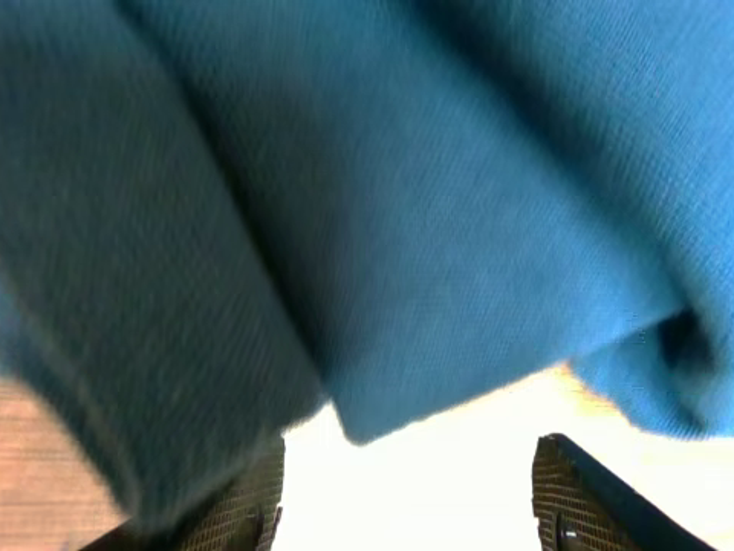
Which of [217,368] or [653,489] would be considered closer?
[217,368]

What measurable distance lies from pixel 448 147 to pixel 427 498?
11.0cm

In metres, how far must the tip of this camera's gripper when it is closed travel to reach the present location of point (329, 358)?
0.03

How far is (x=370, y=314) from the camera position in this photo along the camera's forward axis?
0.11 metres

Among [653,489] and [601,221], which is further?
[653,489]

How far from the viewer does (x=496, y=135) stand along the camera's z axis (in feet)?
0.33

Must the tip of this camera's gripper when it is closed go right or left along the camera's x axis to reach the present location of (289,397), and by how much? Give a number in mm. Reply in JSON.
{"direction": "left", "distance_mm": 23}

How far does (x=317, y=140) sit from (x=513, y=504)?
0.13m

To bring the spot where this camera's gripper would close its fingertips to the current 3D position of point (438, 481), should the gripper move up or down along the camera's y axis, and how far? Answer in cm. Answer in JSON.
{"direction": "down", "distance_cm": 3.1}

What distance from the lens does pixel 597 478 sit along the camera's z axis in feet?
0.23

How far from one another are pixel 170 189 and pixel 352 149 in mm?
36

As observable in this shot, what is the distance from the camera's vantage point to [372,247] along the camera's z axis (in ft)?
0.34

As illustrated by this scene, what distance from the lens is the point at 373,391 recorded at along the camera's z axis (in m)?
0.11

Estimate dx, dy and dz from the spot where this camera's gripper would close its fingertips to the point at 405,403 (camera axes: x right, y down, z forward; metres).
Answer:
(0.001, -0.006, 0.015)

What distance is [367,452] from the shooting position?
5.86 inches

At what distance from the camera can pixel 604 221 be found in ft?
0.33

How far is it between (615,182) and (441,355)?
51mm

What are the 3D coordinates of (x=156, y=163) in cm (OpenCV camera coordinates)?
(-3.9, -2.1, 9.6)

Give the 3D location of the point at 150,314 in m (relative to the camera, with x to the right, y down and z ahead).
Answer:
(-0.038, 0.007, 0.093)

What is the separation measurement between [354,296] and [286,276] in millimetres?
15

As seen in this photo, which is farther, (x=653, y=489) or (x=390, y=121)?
(x=653, y=489)

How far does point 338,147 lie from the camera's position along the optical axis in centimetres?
10.4

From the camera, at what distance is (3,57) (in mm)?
90

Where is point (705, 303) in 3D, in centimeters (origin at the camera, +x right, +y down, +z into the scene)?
(7.2, 0.6, 9.9)

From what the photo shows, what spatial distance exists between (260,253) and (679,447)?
15.6 centimetres
